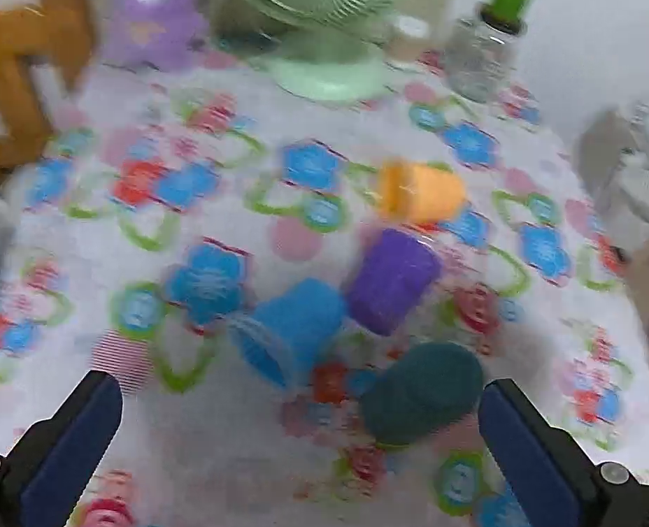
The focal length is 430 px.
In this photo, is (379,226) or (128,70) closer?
(379,226)

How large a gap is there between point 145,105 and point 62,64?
222mm

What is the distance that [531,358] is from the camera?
38.4 cm

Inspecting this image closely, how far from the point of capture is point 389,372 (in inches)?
10.63

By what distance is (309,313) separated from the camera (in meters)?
0.317

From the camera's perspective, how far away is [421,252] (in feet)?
1.142

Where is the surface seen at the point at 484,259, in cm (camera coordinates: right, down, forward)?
(17.1, -0.3, 43.8)

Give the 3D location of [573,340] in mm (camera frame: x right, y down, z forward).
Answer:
(269, 83, 402)

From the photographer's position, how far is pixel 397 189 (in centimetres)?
43.5

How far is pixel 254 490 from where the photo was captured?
0.295 m

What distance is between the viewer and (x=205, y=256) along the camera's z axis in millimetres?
394

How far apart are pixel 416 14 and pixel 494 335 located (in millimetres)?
512

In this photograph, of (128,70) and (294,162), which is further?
(128,70)

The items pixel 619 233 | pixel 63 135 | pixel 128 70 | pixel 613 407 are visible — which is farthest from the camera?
pixel 619 233

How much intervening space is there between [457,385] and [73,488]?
22.5cm

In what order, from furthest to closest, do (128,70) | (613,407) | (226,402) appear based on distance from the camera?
1. (128,70)
2. (613,407)
3. (226,402)

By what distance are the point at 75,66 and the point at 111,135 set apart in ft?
0.740

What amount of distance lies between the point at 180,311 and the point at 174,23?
385 mm

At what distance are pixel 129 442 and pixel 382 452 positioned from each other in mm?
204

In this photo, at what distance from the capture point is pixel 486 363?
0.376 meters

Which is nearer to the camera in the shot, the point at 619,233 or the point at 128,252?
the point at 128,252

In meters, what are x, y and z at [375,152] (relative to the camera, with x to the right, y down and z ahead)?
(0.061, -0.131, 0.496)

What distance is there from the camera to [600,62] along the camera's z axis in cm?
66.9
